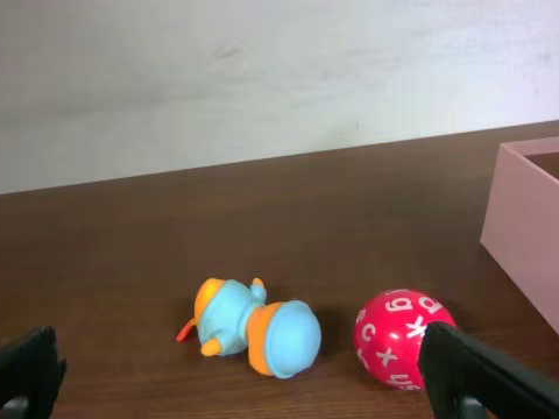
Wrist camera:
(1) In the camera view, which way is the box at (550, 232) from the red ball: left or right?
Options: left | right
Solution: right
(2) Would advancing the gripper 2.7 inches along its pointing direction leave the fingertips short of the point level with the box at (550, 232)?
Options: Yes | No
Solution: Yes
(3) Would a 3 inches advance of the gripper push its fingertips past the spot where they're even with the red ball?
Options: No | Yes
Solution: No
(4) Toward the box at (550, 232), does the red ball need to move up or down in the image?
Options: down | up
Solution: up
